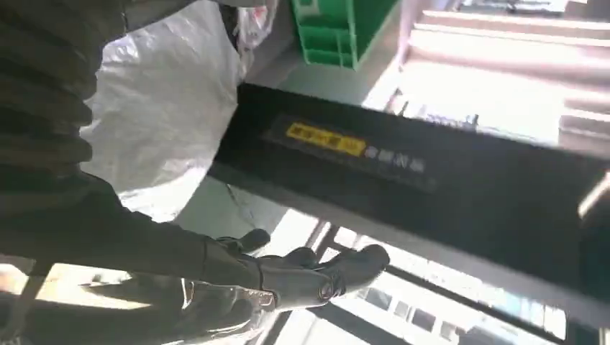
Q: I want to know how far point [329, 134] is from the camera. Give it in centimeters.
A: approximately 37.2 centimeters
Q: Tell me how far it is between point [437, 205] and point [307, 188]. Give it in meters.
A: approximately 0.130 meters
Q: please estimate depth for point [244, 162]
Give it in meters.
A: approximately 0.369 meters
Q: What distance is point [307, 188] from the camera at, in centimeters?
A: approximately 33.3 centimeters
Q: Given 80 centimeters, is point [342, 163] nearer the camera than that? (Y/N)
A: Y
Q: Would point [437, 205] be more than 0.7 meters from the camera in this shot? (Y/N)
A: N
